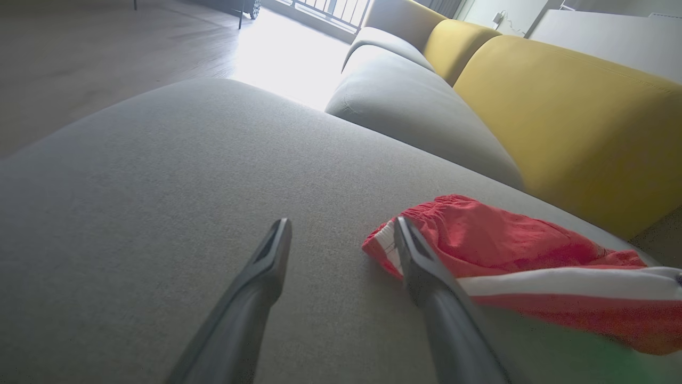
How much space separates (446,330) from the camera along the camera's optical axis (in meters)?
0.063

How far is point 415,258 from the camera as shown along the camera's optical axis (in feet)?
0.263

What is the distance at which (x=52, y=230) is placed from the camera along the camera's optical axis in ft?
0.512

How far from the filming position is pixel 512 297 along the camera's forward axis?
18.2cm

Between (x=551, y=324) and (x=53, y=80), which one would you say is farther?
(x=53, y=80)

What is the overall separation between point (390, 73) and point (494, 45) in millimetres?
647

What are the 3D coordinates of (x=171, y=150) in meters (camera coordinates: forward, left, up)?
(0.244, 0.157, 0.032)

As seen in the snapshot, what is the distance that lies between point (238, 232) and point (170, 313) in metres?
0.068

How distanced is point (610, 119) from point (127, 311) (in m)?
0.871

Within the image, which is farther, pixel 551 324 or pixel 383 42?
pixel 383 42

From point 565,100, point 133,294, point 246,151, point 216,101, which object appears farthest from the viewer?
point 565,100

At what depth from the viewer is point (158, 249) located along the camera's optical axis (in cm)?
16.9

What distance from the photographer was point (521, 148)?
30.51 inches

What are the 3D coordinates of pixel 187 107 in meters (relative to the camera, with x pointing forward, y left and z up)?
(0.317, 0.185, 0.094)

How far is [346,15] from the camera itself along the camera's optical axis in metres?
3.130

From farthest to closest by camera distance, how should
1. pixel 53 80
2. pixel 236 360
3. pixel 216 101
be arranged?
pixel 53 80 > pixel 216 101 > pixel 236 360

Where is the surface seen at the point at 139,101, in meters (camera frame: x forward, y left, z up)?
(0.308, 0.240, 0.100)

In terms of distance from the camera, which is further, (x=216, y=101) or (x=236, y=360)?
(x=216, y=101)

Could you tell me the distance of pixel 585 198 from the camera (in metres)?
0.608

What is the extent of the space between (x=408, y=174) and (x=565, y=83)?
0.720 meters

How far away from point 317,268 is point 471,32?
1729mm

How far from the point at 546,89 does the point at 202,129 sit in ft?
3.117

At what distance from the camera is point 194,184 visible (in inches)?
8.67
